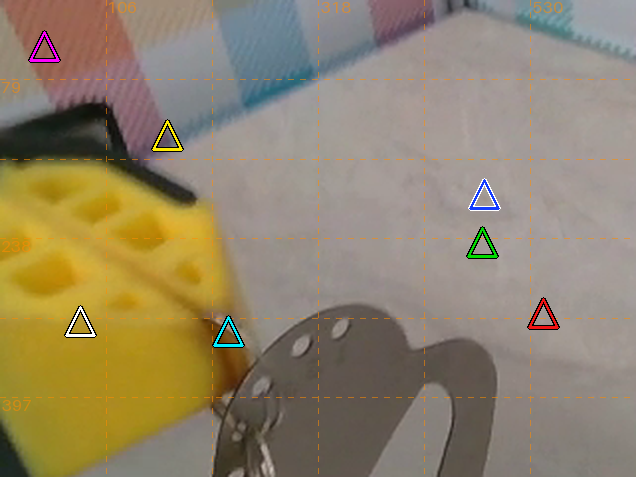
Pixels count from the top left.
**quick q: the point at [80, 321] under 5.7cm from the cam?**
No.

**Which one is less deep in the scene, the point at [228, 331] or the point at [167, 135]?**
The point at [228, 331].

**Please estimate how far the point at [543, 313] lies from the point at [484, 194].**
14.1cm.

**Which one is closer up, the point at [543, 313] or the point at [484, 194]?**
The point at [543, 313].

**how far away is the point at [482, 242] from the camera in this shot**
54.4cm.

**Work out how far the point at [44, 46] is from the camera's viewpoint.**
72.0cm.

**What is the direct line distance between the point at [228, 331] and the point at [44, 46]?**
65.8cm.

